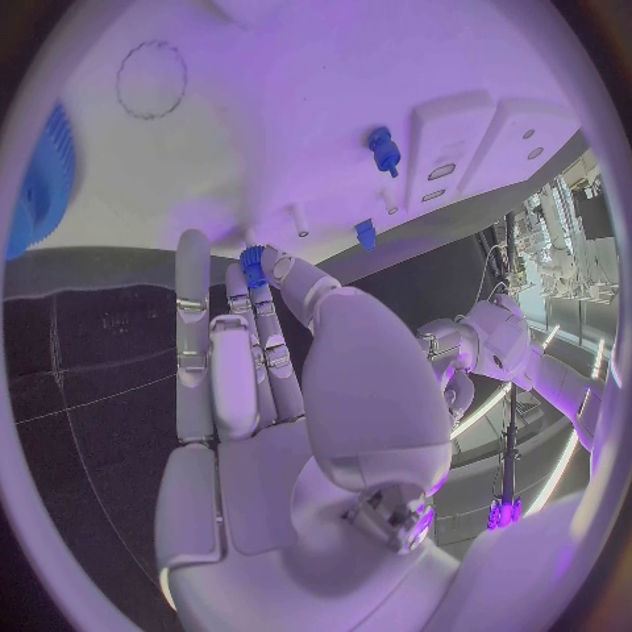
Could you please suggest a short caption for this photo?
Robot hand near blue parts
Q: distance between the task board at (x=263, y=158) and pixel (x=158, y=302)?
64.2 cm.
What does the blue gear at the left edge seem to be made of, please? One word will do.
Plastic
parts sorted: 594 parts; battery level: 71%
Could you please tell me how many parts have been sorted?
594 parts have been sorted.
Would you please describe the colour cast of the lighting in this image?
A strong purple tint
Compare pixel (x=195, y=177) with pixel (x=329, y=178): which one is closer to the camera?
Pixel (x=195, y=177).
From pixel (x=194, y=219), how far is pixel (x=410, y=273)?
67.7 cm.
Find the distance between the task board at (x=263, y=158) and the camera.
7.2 cm.
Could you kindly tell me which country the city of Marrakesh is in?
Marrakesh is in Morocco.
